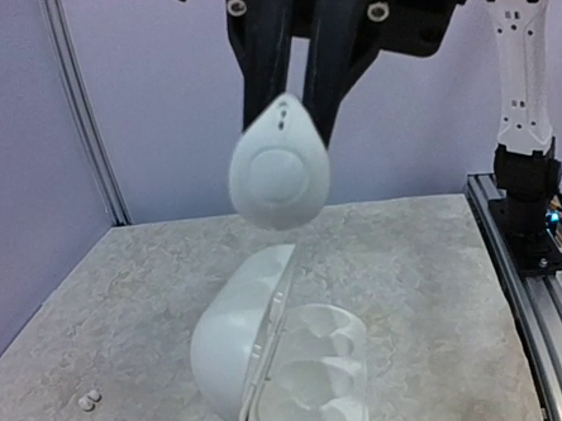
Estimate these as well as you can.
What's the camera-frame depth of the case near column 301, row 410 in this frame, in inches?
3.0 inches.
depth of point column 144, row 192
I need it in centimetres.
That's 90.0 centimetres.
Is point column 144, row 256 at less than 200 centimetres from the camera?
Yes
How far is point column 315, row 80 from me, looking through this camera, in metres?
0.075 metres or so.
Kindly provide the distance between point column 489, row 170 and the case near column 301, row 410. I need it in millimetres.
759 millimetres
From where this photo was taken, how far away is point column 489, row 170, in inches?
That's 28.6 inches.
